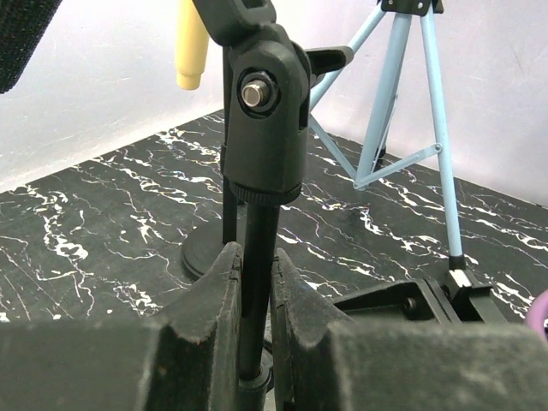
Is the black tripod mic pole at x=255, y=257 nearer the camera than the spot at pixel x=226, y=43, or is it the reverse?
The spot at pixel x=226, y=43.
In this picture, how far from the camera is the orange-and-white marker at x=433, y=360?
Not in frame.
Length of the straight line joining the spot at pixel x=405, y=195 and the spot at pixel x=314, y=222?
7.1 inches.
